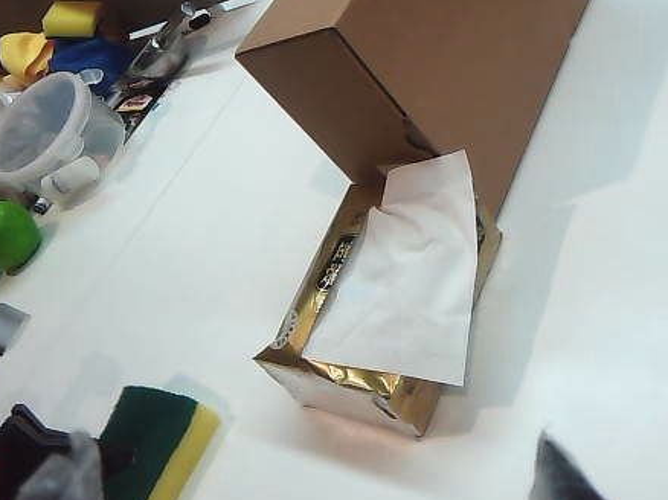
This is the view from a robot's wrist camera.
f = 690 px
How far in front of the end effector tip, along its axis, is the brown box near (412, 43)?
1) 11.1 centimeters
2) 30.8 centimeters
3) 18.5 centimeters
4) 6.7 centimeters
2)
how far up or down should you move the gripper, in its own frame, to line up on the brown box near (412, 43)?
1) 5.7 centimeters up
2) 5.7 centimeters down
2)
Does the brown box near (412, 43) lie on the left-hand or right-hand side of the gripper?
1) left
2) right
2)
